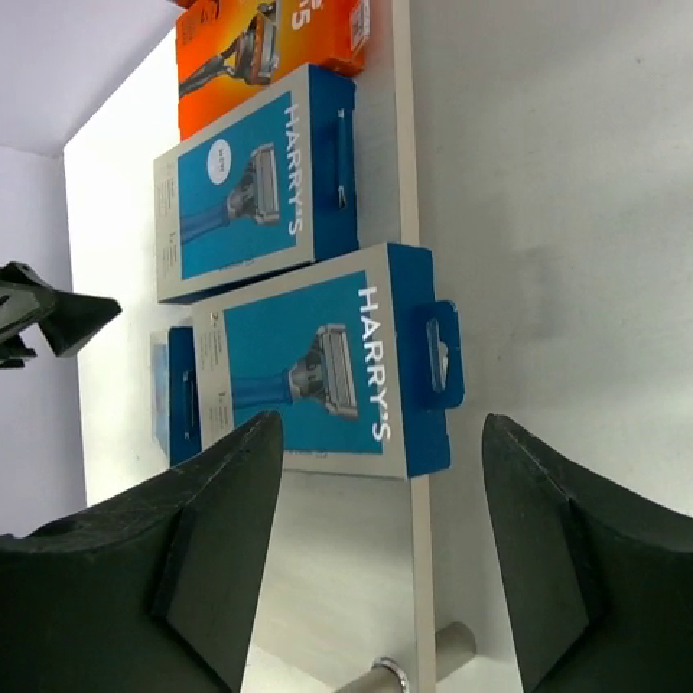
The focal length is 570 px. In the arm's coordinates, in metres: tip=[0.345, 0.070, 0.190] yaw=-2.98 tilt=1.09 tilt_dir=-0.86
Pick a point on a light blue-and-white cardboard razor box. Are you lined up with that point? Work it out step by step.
Light blue-and-white cardboard razor box: pixel (342, 345)
Going straight down, the gripper lands at: (636, 380)
Gap right in the picture: about -0.107 m
Gap up in the picture: about 0.016 m
Picture right, in the arm's axes = (cos(yaw), sin(yaw)) = (cos(-2.98), sin(-2.98)) = (-0.987, -0.161)
Picture up, in the arm's axes = (-sin(yaw), cos(yaw)) = (0.161, -0.987)
Move = gap right * picture right + gap up * picture up = -0.107 * (-0.987, -0.161) + 0.016 * (0.161, -0.987) = (0.108, 0.001) m
New position = tip + move = (0.345, 0.070) + (0.108, 0.001) = (0.453, 0.071) m
Length of the move = sqrt(0.108^2 + 0.001^2) = 0.108 m
Lined up (within 0.02 m)? 0.108 >= 0.02, so no
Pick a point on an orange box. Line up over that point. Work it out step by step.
Orange box: pixel (236, 44)
Going straight down, the gripper lands at: (636, 380)
Gap right in the picture: about -0.218 m
Gap up in the picture: about 0.209 m
Picture right, in the arm's axes = (cos(yaw), sin(yaw)) = (cos(-2.98), sin(-2.98)) = (-0.987, -0.161)
Picture up, in the arm's axes = (-sin(yaw), cos(yaw)) = (0.161, -0.987)
Move = gap right * picture right + gap up * picture up = -0.218 * (-0.987, -0.161) + 0.209 * (0.161, -0.987) = (0.249, -0.171) m
New position = tip + move = (0.345, 0.070) + (0.249, -0.171) = (0.594, -0.101) m
Length of the move = sqrt(0.249^2 + (-0.171)^2) = 0.302 m
Already lined up (within 0.02 m)? 0.302 >= 0.02, so no
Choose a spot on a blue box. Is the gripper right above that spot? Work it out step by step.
Blue box: pixel (256, 195)
Going straight down, the gripper lands at: (636, 380)
Gap right in the picture: about -0.184 m
Gap up in the picture: about 0.104 m
Picture right, in the arm's axes = (cos(yaw), sin(yaw)) = (cos(-2.98), sin(-2.98)) = (-0.987, -0.161)
Picture up, in the arm's axes = (-sin(yaw), cos(yaw)) = (0.161, -0.987)
Move = gap right * picture right + gap up * picture up = -0.184 * (-0.987, -0.161) + 0.104 * (0.161, -0.987) = (0.198, -0.073) m
New position = tip + move = (0.345, 0.070) + (0.198, -0.073) = (0.543, -0.003) m
Length of the move = sqrt(0.198^2 + (-0.073)^2) = 0.211 m
Lined up (within 0.02 m)? 0.211 >= 0.02, so no
